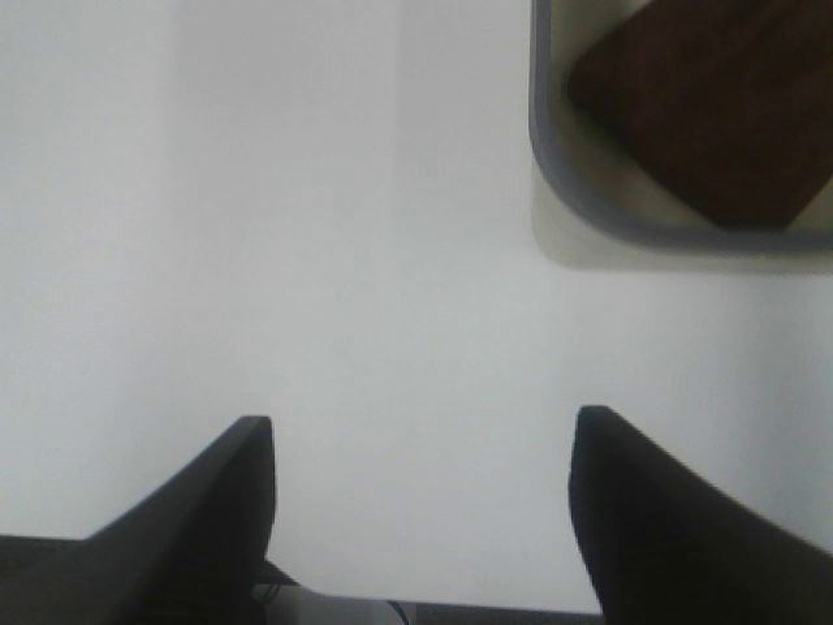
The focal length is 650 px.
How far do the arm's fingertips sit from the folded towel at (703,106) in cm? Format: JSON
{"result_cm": 35.5}
